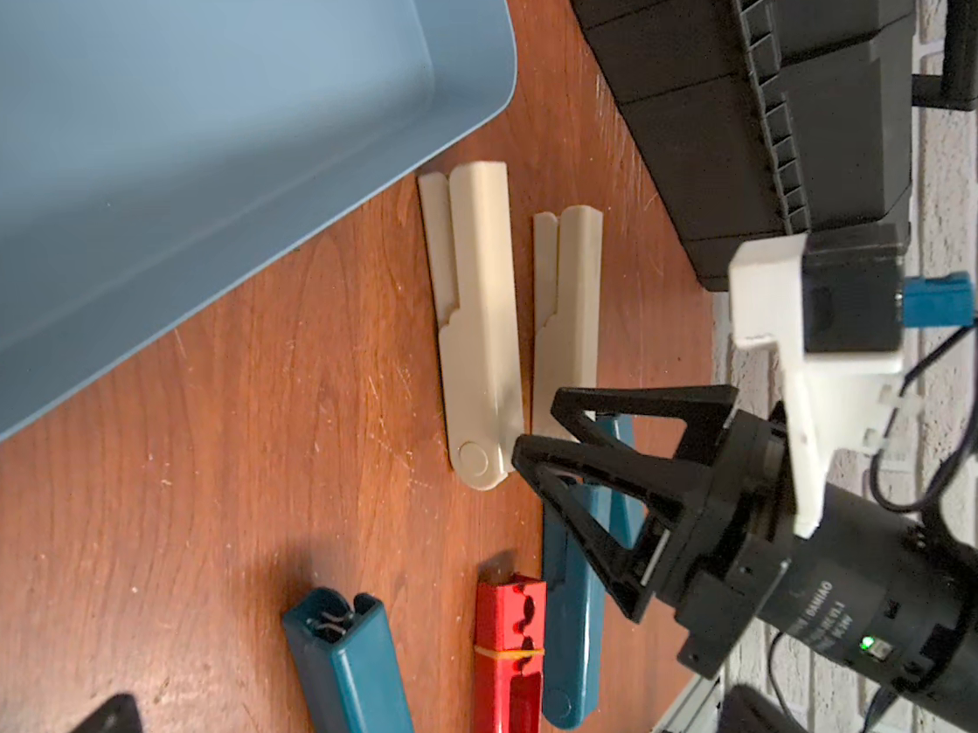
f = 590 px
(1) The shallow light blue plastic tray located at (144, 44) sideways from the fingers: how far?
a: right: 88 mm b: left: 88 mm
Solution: b
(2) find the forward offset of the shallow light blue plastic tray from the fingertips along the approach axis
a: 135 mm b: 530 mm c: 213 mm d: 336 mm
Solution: a
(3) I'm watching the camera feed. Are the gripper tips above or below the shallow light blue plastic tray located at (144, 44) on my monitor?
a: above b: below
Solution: b
